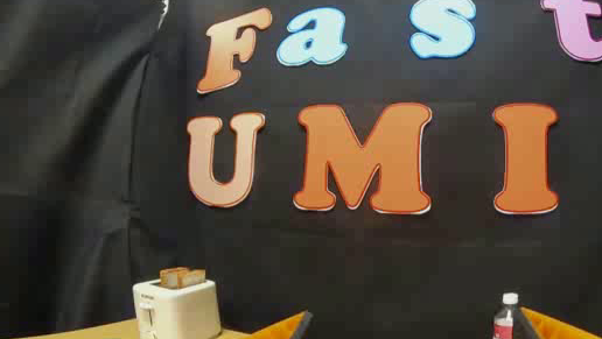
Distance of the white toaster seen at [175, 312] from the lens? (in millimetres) 669 mm.
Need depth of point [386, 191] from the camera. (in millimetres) 864 mm.
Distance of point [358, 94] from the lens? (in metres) 0.938 m.
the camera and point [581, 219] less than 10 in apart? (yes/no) No.
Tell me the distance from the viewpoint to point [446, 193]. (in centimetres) 80.4 cm.
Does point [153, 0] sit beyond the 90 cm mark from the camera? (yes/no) Yes.
